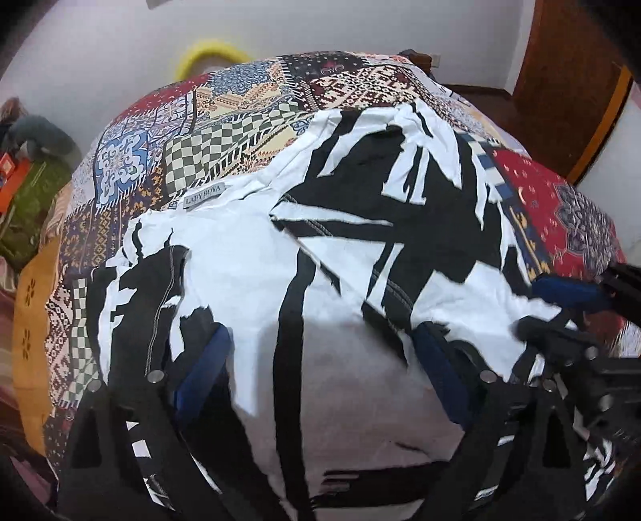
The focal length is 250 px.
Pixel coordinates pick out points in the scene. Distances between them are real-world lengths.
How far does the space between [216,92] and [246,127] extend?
157mm

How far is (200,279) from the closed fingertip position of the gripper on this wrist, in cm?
7.6

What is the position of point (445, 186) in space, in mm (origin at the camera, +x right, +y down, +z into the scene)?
(76, -44, 134)

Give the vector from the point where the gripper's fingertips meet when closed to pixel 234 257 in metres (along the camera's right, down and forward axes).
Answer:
(-0.050, -0.036, 0.007)

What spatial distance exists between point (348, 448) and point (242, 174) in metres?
0.208

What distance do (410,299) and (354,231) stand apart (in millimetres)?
45

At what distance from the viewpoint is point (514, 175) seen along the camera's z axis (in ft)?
0.498

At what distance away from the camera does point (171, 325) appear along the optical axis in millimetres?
122

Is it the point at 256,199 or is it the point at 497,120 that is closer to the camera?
the point at 256,199

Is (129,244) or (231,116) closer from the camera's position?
(129,244)

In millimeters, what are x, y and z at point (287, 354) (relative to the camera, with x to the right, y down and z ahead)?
(-16, 43, 104)

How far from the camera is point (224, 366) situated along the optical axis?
0.345ft

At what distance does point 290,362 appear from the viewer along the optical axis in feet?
0.336

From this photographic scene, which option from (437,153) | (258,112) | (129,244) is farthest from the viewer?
(258,112)

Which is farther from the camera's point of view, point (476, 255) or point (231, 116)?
point (231, 116)

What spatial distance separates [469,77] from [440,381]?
6.684 ft

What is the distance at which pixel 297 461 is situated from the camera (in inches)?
3.36

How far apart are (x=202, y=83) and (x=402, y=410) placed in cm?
55.4

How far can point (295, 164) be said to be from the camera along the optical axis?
16.3 centimetres

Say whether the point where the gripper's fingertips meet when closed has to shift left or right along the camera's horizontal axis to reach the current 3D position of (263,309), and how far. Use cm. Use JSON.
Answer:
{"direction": "left", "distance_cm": 2.8}

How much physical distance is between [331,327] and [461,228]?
91 millimetres

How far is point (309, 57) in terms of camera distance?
0.361 meters

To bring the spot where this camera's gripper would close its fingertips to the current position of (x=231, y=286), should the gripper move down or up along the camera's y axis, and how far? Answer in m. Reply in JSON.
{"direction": "up", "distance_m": 0.020}

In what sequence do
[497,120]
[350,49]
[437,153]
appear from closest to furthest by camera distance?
[437,153] < [350,49] < [497,120]

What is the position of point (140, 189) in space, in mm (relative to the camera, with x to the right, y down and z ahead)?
(-262, -99, 275)

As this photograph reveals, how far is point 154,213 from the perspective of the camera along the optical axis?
0.739ft

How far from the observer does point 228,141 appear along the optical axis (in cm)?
27.6
